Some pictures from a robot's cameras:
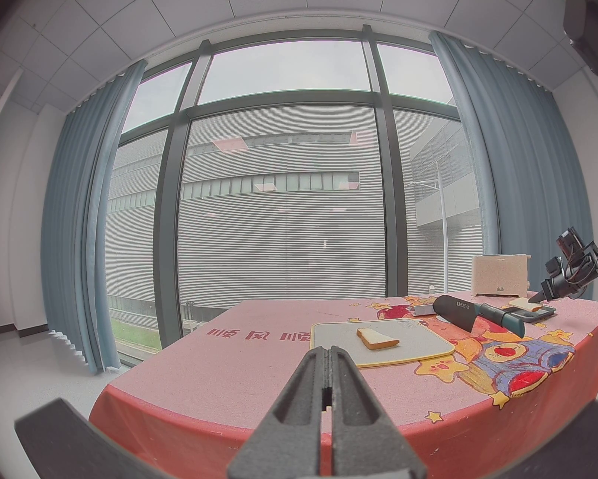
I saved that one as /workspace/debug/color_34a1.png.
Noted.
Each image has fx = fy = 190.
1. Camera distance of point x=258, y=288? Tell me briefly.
About 1181 millimeters.
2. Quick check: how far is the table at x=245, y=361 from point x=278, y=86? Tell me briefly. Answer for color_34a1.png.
Estimated: 1666 millimeters.
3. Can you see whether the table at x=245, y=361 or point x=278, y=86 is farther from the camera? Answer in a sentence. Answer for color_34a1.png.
That would be point x=278, y=86.
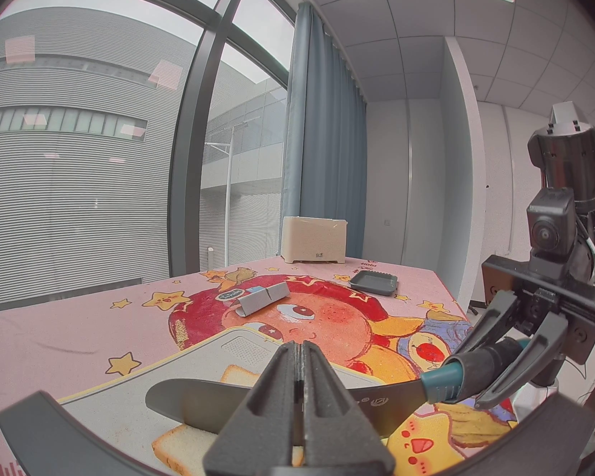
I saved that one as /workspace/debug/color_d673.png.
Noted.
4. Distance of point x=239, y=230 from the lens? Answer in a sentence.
I'd estimate 1060 millimeters.
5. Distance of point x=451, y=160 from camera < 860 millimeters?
no
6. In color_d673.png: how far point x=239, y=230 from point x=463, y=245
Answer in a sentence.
I get 1873 millimeters.
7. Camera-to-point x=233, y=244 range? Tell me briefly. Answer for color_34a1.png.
Approximately 1219 millimeters.
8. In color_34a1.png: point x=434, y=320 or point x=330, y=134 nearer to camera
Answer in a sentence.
Point x=434, y=320 is closest.
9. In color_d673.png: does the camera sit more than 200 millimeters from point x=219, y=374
no
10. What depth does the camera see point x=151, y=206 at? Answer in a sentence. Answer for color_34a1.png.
The camera is 1258 millimeters from point x=151, y=206.
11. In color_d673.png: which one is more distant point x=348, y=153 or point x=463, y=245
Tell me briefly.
Probably point x=348, y=153.
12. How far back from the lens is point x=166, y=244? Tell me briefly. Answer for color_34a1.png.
1170 millimeters or so.
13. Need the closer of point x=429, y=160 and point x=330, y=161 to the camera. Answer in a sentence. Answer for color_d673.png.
The closer one is point x=330, y=161.
